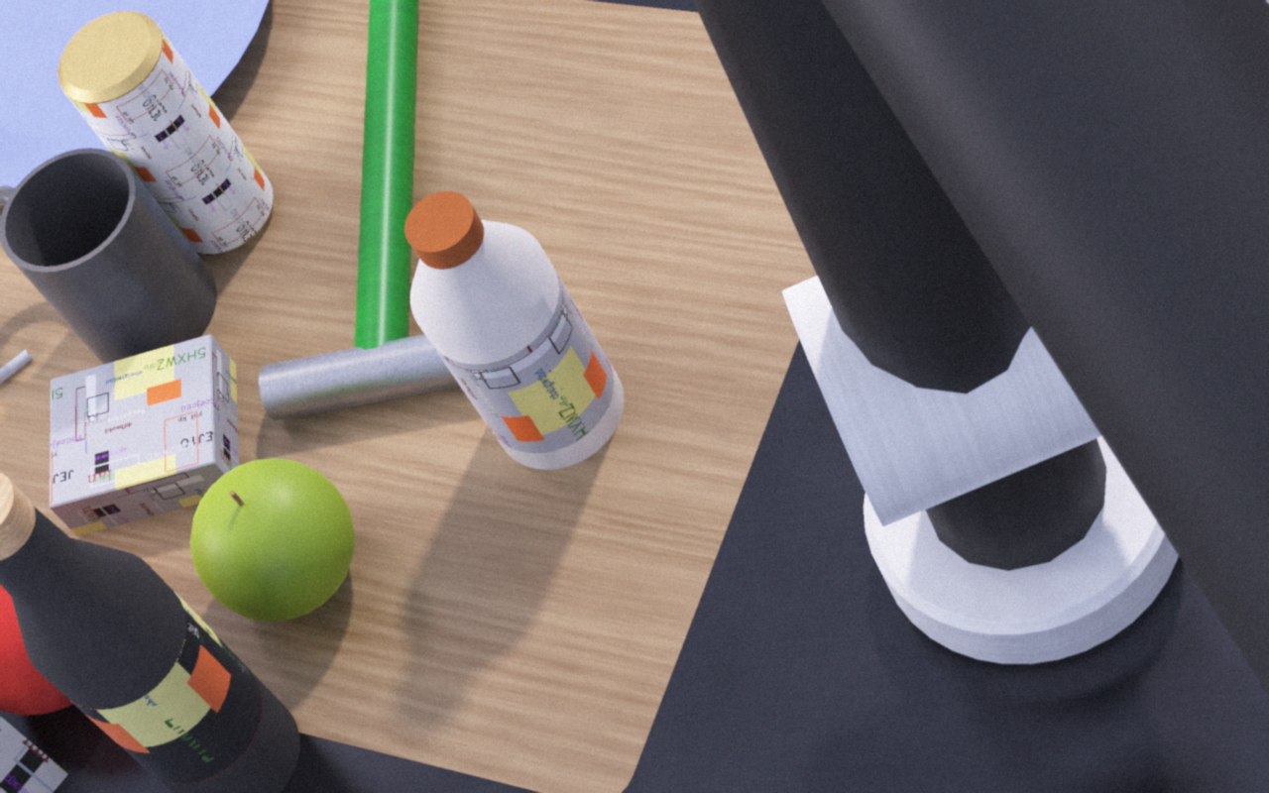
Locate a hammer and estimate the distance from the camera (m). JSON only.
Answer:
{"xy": [381, 249], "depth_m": 1.295}

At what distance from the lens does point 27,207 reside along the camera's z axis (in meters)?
1.304

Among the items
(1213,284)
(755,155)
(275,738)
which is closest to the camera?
(1213,284)

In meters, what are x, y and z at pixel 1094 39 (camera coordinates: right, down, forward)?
(0.088, -0.068, 0.524)

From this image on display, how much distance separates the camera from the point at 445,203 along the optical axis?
3.698 ft

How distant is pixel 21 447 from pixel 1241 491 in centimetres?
92.3

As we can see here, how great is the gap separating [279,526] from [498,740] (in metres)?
0.132

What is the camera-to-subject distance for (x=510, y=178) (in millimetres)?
1327

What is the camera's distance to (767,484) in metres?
1.193

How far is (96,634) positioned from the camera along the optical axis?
1.064 metres

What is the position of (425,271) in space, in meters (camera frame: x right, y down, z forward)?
(-0.086, -0.052, 1.139)

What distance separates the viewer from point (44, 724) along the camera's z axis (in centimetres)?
124.5

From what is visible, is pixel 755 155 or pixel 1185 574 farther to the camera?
pixel 755 155

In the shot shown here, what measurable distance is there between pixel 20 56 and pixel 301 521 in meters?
0.412

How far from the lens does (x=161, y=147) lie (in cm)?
128.3

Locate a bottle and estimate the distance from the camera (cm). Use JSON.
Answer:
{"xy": [141, 660], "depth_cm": 107.9}

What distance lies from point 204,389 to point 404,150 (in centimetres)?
15.5

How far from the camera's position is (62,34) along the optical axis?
146.9 centimetres

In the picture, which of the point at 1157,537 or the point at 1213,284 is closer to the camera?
the point at 1213,284
